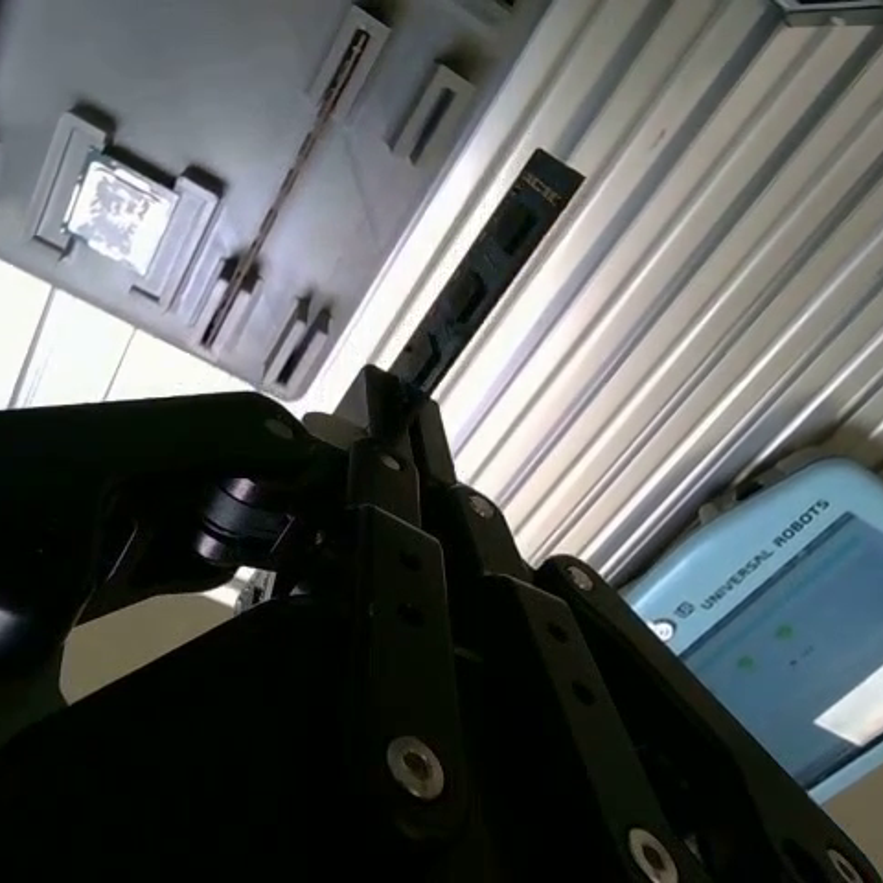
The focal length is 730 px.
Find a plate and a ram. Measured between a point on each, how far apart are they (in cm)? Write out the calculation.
Plate: at (148, 76), depth ≈ 27.5 cm
Ram: at (486, 276), depth ≈ 13.8 cm
Difference in the image plane ≈ 15.1 cm
Depth difference = 27.5 − 13.8 = 13.7 cm
Straight-line distance = √(difference in the image plane² + depth difference²) = √(15.1² + 13.7²) = 20.4 cm
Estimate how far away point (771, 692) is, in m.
0.409
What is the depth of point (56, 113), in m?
0.281
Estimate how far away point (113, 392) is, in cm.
35.0
